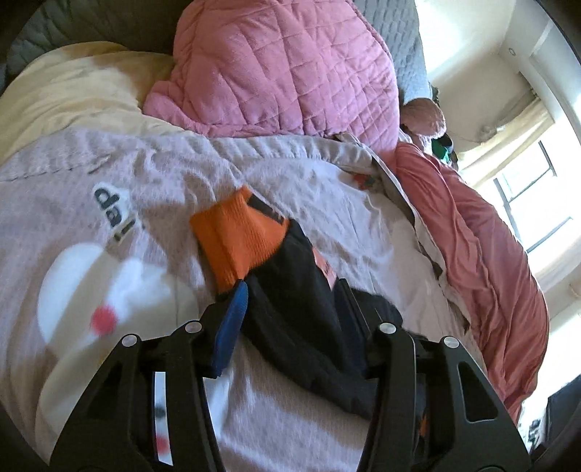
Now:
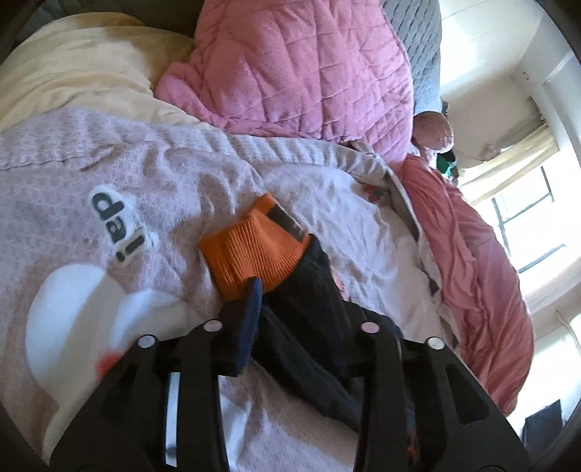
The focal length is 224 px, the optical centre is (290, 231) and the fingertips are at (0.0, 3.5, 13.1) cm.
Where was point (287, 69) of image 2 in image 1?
[257, 74]
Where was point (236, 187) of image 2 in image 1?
[215, 181]
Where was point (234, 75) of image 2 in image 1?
[209, 85]
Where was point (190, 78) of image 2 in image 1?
[172, 93]
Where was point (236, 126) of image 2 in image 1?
[218, 131]
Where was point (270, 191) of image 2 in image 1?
[251, 183]
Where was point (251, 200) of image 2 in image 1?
[230, 191]
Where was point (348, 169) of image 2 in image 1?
[332, 160]
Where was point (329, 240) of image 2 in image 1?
[313, 224]
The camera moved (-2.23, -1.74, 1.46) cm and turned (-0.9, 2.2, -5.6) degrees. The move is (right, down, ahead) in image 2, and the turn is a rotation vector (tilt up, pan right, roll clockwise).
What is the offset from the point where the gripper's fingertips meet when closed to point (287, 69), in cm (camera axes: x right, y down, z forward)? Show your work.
Same point in image 1: (257, 74)
Lens distortion: too large to triangulate
Estimated depth ≈ 18.0 cm
Right of the camera ≈ -0.3 cm
Down from the camera ≈ -16.1 cm
From the fingertips = (right, down, depth) − fingertips = (-0.3, -16.1, 18.0) − (0.0, 3.5, 13.1) = (-0.3, -19.6, 4.9) cm
Between the fingers? no
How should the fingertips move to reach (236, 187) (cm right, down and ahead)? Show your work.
Same point in image 1: (215, 181)
Lens distortion: too large to triangulate
Estimated depth ≈ 14.1 cm
Right of the camera = (x − centre x) × depth / focal length = (236 − 290) × 14.1 / 224 = -3.4 cm
Down from the camera = (y − centre y) × depth / focal length = (187 − 231) × 14.1 / 224 = -2.8 cm
From the fingertips = (right, down, depth) − fingertips = (-3.4, -2.8, 14.1) − (0.0, 3.5, 13.1) = (-3.4, -6.3, 1.0) cm
Between the fingers? no
